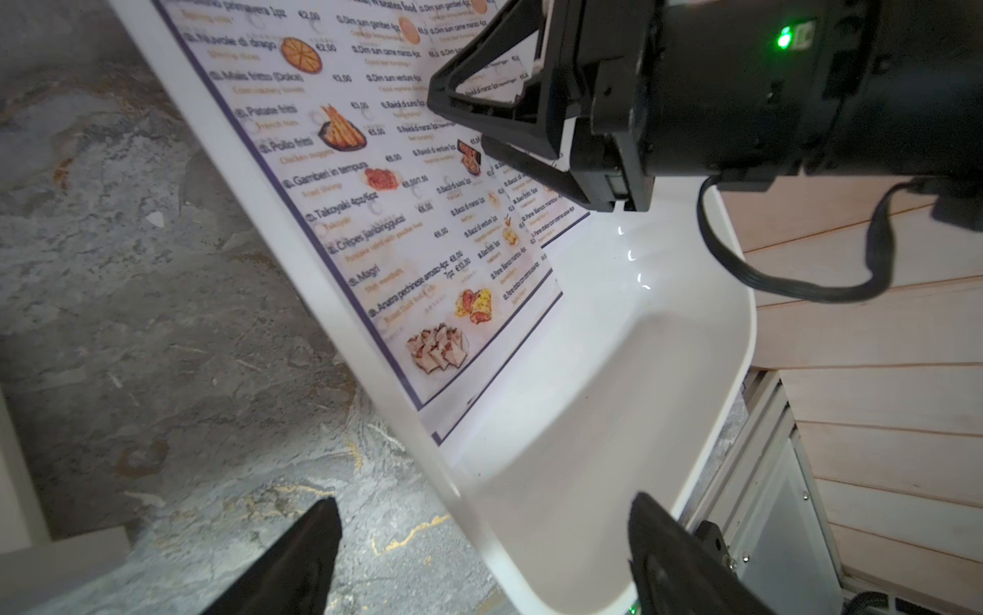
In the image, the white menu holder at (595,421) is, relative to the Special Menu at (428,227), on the right.
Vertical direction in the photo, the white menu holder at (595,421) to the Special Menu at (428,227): up.
